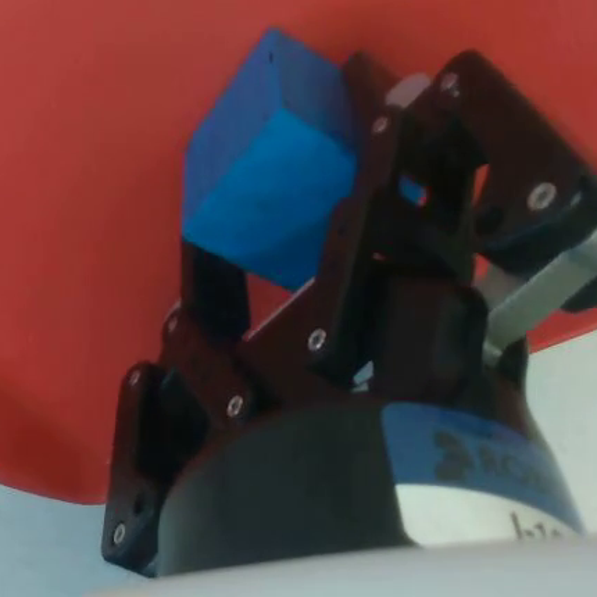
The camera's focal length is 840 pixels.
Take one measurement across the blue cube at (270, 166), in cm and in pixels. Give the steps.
True size ≈ 6.4 cm
Opposite edges: (229, 261), (320, 56)
Size in the image = √((320 − 229)² + (261 − 56)²) = 224 px
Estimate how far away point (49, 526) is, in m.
0.437
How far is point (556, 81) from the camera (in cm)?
25.9
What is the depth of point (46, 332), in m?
0.339
